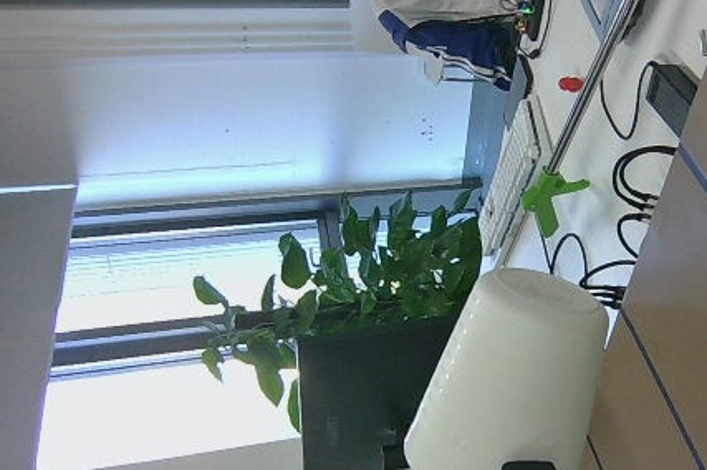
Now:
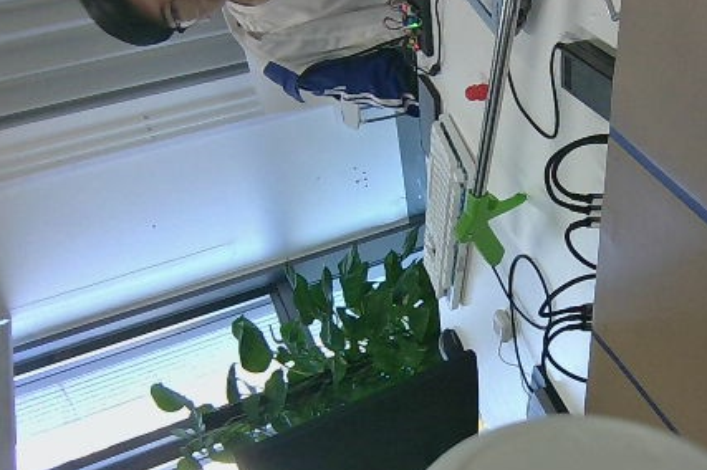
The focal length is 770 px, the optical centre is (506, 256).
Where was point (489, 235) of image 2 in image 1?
[549, 210]
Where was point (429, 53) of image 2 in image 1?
[533, 38]
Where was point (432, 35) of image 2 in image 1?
[540, 23]
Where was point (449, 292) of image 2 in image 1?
[496, 253]
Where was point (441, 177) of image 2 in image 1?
[516, 150]
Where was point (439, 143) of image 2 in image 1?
[523, 119]
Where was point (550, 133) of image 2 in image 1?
[625, 135]
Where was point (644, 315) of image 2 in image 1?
[668, 302]
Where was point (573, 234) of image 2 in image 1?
[624, 224]
